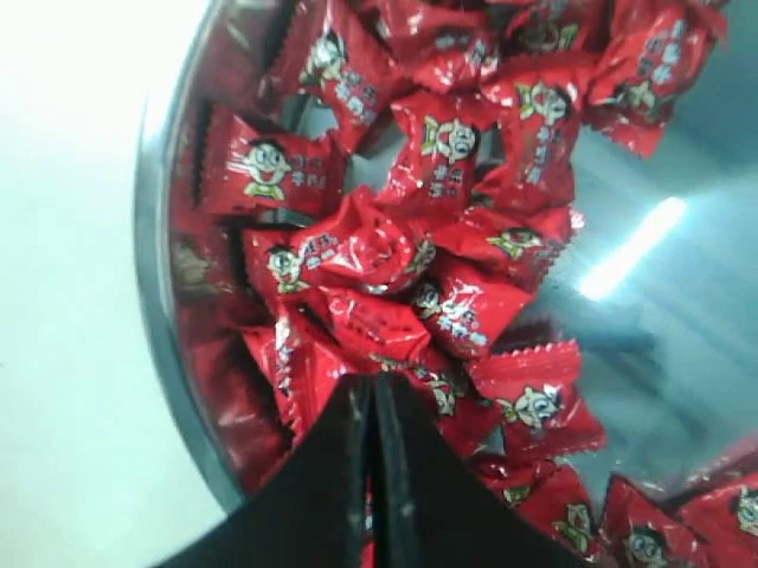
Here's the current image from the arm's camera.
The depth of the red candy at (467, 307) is 0.154 metres.
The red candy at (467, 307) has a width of 0.024 metres.
